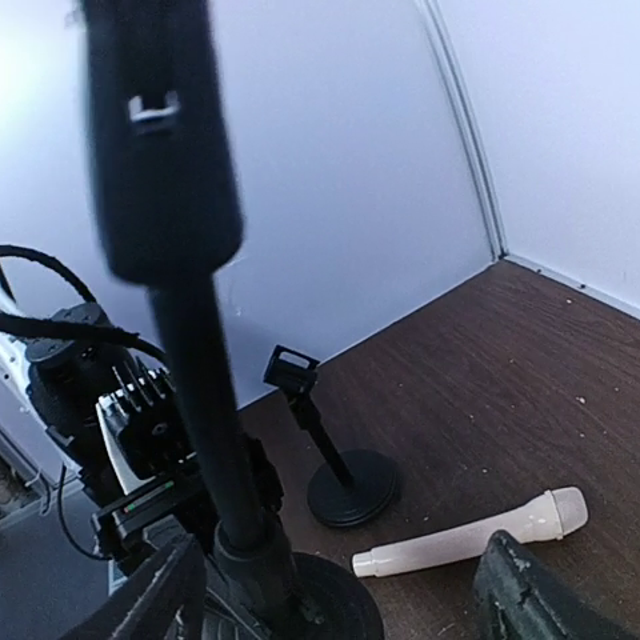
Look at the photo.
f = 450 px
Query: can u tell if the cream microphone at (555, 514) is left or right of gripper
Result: right
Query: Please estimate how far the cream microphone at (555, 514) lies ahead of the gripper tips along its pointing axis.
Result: ~7.2 in
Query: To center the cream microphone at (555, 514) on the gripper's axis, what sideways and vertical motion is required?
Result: right: 7.8 in; down: 8.4 in
